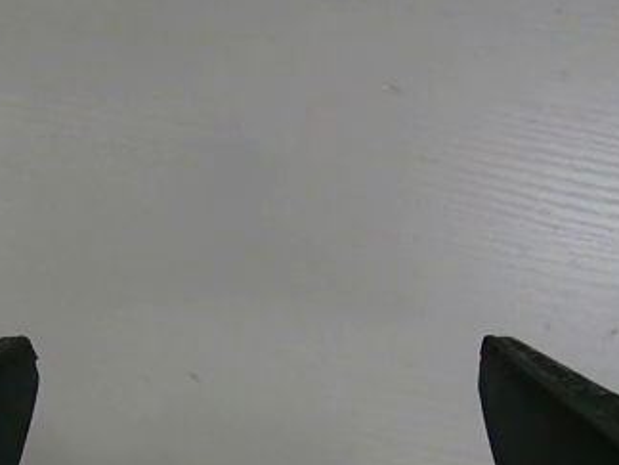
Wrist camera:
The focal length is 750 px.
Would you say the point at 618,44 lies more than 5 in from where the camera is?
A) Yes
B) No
A
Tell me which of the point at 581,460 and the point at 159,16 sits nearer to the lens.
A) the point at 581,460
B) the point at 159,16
A
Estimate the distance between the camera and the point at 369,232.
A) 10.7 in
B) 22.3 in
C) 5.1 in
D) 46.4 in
A
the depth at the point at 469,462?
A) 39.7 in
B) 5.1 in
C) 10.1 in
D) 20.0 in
C
